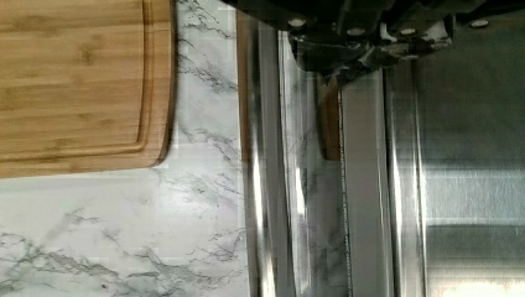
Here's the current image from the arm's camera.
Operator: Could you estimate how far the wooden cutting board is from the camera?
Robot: 35.6 centimeters.
